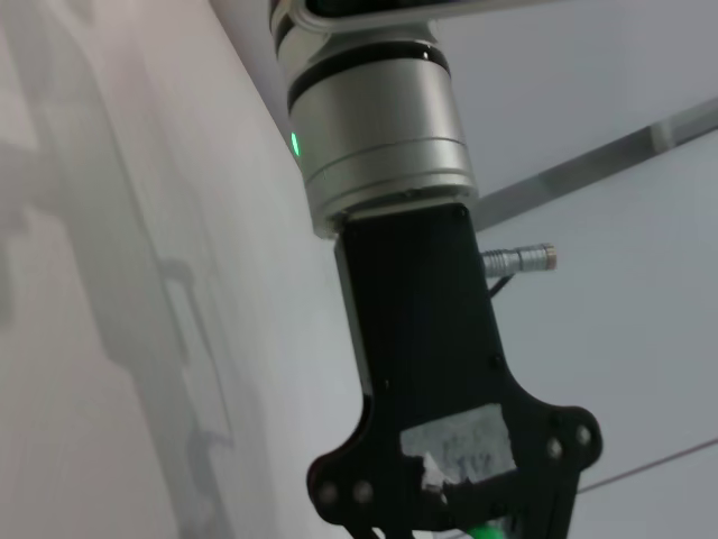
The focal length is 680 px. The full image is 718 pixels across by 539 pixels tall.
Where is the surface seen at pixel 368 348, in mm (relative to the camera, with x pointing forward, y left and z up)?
(195, -1, -22)

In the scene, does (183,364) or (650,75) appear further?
(650,75)

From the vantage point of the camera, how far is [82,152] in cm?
21.8

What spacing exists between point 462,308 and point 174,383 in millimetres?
94

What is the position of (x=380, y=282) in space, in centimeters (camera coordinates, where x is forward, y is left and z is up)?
(19.9, -0.4, -0.3)

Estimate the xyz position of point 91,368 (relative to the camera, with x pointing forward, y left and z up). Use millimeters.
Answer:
(173, 70, -25)

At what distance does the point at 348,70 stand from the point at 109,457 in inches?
4.78

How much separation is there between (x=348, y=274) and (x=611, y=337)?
763 millimetres

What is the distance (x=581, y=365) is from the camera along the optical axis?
34.88 inches

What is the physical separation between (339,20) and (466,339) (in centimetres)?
9.4

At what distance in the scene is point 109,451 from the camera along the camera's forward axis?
0.166 metres

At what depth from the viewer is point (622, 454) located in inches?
32.80

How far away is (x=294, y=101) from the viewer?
211 millimetres

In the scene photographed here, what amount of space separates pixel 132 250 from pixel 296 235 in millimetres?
340

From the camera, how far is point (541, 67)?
75.9 cm

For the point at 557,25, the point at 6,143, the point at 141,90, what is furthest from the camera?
the point at 557,25

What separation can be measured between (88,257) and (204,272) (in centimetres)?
9.6

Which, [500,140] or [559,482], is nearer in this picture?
[559,482]

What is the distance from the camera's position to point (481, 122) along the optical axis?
80.4 centimetres

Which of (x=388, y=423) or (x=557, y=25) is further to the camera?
(x=557, y=25)

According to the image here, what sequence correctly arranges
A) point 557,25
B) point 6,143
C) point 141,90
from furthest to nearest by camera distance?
point 557,25 > point 141,90 > point 6,143

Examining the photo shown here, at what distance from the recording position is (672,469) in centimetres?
80.8

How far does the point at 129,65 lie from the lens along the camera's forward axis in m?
0.304
